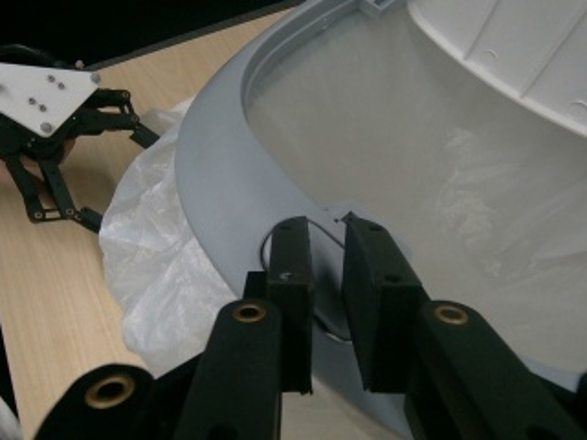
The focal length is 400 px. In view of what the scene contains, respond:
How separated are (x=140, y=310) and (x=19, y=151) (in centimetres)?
25.0

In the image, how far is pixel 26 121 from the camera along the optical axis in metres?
0.259

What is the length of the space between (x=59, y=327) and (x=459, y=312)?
37.1 cm

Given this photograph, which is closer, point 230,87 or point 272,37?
point 230,87

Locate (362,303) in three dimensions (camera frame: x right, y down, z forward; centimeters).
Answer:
(1.4, 1.6, 7.9)

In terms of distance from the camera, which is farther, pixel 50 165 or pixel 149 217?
pixel 50 165

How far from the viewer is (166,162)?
0.501 feet

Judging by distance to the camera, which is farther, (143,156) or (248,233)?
(143,156)

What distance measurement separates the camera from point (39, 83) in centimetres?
25.9

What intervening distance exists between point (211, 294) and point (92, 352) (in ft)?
0.904

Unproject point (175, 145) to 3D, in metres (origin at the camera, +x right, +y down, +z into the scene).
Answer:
(-0.045, -0.028, 0.151)

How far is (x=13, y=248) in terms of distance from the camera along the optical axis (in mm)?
378

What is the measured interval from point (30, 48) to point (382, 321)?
1.032 ft

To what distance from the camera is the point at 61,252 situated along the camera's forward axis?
37.7cm

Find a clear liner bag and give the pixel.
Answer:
(448, 184)

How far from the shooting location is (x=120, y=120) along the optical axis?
35.0cm

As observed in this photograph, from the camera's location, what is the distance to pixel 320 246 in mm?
97

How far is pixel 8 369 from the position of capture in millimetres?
410
